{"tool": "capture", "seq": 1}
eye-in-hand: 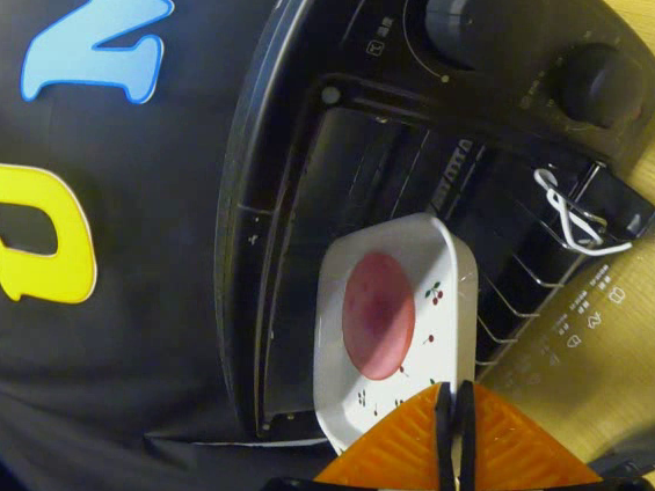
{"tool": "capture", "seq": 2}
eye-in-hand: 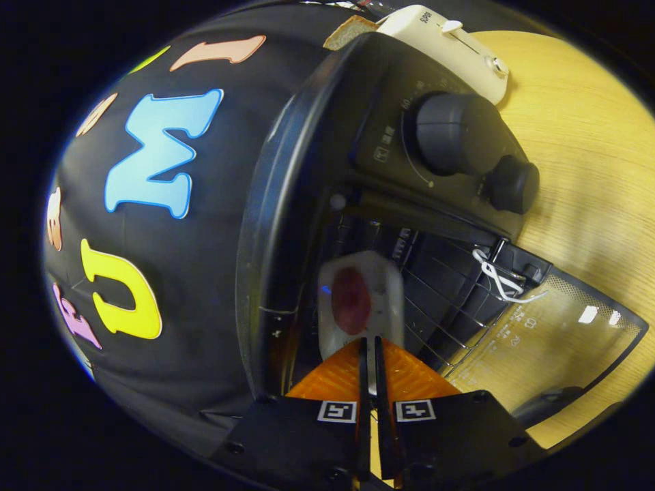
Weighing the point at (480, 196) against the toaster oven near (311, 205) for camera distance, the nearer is the toaster oven near (311, 205).
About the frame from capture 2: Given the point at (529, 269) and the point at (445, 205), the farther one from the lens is the point at (529, 269).
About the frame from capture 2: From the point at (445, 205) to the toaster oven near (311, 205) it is 2.1 in.
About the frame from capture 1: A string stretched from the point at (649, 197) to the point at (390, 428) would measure 7.0 in.
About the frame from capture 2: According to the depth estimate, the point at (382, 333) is 5.2 in from the camera.
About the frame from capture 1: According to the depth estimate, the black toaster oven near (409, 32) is 3.3 in from the camera.
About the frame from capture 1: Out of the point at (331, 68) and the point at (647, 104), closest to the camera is the point at (331, 68).
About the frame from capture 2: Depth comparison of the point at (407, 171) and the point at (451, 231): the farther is the point at (451, 231).
